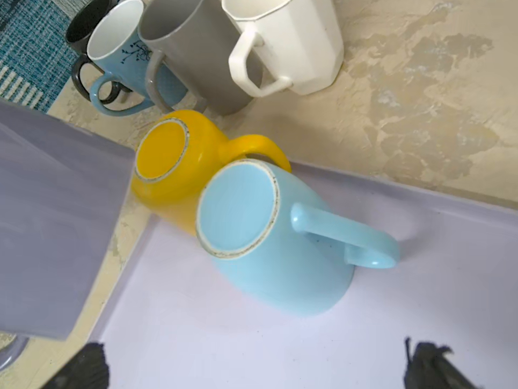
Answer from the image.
**To slide the light blue mug at <267, 234> until it touches the yellow mug at <178, 161>, which way, right or left, must the light blue mug at <267, 234> be pushed as seen in the image?**
left

**Moving your eyes downward from the top of the picture, which do you hit first: the light blue mug at <267, 234> or the grey mug at <194, 43>?**
the grey mug

**In standard image pixel coordinates, would the check x(the yellow mug at <178, 161>) > x(the light blue mug at <267, 234>) pass?**
no

**If something moved straight from the lens to each object at the same pace, which trip, to the grey mug at <194, 43> or the light blue mug at <267, 234>, would be slower?**
the grey mug

